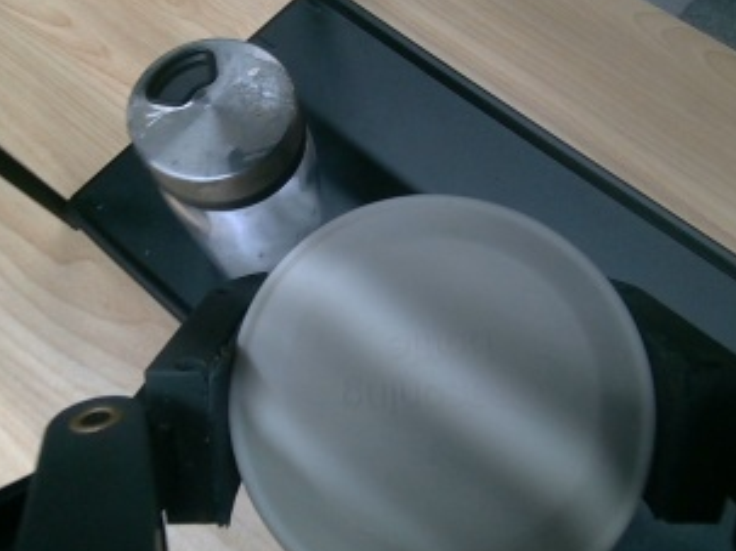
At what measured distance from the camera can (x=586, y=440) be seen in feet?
0.251

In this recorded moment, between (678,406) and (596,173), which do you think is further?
(596,173)

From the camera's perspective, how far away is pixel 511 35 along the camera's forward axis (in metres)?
0.334

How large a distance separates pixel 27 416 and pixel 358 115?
241 millimetres

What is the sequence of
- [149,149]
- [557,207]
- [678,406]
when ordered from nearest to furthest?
[678,406] < [149,149] < [557,207]

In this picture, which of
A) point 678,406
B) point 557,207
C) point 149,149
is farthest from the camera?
point 557,207

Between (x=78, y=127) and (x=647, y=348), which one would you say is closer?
(x=647, y=348)

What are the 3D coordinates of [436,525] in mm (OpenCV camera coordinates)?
(10, 35, 74)

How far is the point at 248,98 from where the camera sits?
18.2 cm

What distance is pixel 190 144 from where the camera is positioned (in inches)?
6.90

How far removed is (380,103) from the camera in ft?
1.040

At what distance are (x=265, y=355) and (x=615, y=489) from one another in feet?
0.179

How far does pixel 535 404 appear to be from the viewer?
7.8cm

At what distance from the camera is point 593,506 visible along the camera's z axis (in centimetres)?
7.4

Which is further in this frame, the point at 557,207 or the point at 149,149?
the point at 557,207

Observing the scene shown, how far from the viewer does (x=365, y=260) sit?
0.086 metres

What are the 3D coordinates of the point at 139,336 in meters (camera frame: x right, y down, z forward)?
(-0.121, 0.032, 0.280)

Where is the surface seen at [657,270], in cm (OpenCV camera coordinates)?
(15.4, -0.3, 28.0)

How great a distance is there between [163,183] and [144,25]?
22.9 centimetres

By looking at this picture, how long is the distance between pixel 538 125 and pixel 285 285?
0.885 feet

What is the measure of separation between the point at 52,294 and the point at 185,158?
167 millimetres

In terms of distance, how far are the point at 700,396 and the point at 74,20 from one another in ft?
1.353

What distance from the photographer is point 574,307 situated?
0.271 ft
